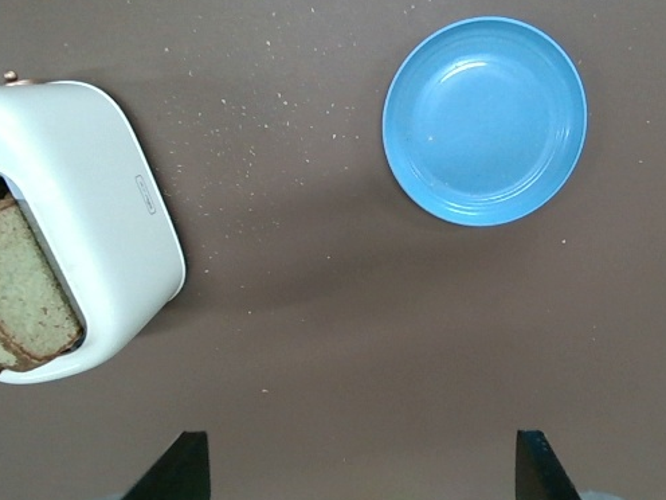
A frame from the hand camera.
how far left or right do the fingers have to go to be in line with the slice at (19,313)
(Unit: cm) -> left: 24.0
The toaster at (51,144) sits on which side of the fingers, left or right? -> left
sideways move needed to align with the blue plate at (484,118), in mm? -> right: 95
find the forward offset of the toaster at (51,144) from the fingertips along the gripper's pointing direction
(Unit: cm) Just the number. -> 21.8
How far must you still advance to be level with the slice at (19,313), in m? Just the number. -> 0.176
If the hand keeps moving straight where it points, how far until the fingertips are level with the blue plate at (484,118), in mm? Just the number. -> 365
